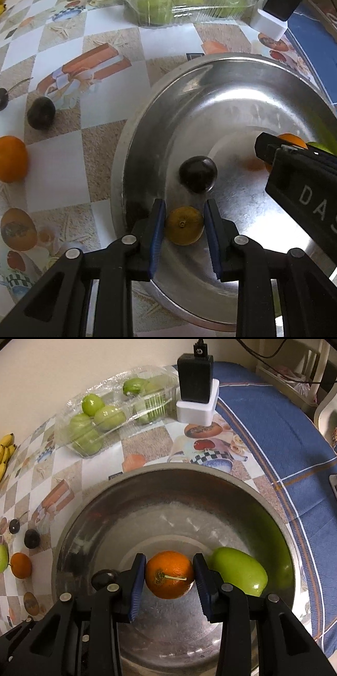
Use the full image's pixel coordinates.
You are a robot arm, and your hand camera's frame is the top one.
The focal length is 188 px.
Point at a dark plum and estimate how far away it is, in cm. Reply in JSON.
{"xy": [198, 173], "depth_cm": 12.7}
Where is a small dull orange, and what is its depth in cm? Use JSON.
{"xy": [184, 226], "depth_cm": 11.2}
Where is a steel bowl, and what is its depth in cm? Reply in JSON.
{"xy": [240, 86], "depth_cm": 16.2}
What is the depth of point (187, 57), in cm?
17.4
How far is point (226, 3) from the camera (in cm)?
16.9
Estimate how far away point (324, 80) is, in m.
0.205
